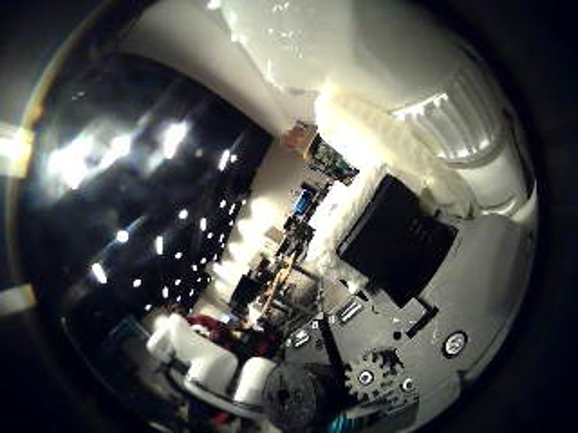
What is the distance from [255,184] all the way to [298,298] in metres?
5.055

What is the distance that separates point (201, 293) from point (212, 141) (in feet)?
24.402

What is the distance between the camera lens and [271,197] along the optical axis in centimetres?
593.9

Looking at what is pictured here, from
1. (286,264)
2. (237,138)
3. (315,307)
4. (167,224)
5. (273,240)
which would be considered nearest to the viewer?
(315,307)

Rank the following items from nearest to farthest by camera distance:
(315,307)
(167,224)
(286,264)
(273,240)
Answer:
(315,307) < (286,264) < (167,224) < (273,240)

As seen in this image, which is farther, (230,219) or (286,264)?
(230,219)

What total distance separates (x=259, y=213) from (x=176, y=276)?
14.416 ft

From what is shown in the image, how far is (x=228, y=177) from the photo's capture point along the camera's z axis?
466.2 cm

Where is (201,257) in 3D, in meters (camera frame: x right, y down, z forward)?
(-3.734, 1.909, 5.192)

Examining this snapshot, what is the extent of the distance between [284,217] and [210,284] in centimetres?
537.5

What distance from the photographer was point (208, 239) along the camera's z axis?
5186mm

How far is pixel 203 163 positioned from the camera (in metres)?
3.318

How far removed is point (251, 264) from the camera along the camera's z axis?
553.9 cm

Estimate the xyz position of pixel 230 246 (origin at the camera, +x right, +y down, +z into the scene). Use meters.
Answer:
(-2.854, 1.657, 6.485)

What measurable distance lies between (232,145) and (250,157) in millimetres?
1304

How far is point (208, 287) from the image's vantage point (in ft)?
19.991

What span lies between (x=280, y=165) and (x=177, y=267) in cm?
590.2

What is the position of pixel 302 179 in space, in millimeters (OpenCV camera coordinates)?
(665, -1434, 5586)

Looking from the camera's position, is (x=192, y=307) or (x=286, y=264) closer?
(x=286, y=264)

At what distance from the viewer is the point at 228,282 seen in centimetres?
612.5

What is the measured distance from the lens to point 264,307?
1.355m

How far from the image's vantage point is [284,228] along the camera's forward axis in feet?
18.665

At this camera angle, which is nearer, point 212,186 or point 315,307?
point 315,307
